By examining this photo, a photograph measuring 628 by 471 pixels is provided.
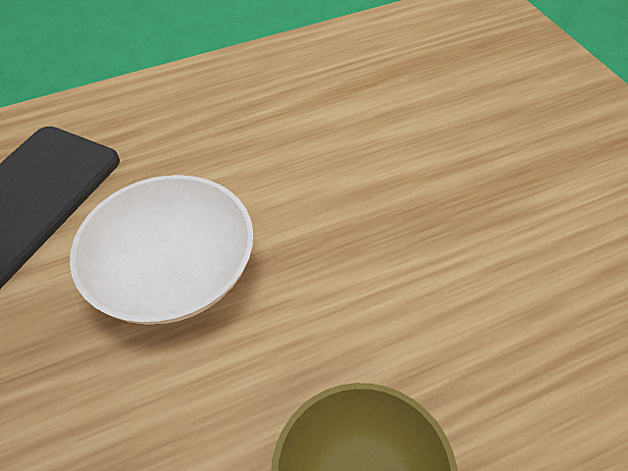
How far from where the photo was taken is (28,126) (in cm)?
42.9

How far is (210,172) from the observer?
397mm

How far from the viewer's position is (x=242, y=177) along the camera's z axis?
394mm

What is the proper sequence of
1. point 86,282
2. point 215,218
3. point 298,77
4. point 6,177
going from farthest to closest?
point 298,77
point 6,177
point 215,218
point 86,282

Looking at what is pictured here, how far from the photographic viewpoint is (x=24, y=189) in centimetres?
38.0

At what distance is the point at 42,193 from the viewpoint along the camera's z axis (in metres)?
0.377

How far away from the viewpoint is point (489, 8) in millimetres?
509

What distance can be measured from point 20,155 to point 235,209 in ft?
0.553

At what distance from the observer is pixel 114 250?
34.6 centimetres

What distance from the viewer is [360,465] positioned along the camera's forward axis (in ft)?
0.901

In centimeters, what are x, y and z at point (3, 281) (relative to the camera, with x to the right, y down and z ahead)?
(-18.2, 2.7, 34.2)

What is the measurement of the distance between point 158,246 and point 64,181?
8.7 centimetres

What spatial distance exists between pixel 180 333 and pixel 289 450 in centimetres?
9.6

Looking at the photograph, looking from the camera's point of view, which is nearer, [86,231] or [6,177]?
[86,231]

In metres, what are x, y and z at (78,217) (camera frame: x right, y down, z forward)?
(-0.152, -0.012, 0.375)

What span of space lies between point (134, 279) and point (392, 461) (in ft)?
0.576

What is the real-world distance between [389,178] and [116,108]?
0.212m

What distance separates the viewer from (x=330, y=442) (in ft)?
0.918

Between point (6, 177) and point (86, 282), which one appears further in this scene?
point (6, 177)

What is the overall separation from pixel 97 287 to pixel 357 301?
145 mm

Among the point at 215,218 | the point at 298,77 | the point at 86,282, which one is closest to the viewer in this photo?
the point at 86,282

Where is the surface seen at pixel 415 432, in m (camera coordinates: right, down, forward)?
(0.047, 0.092, 0.273)

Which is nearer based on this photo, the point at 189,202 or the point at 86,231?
the point at 86,231
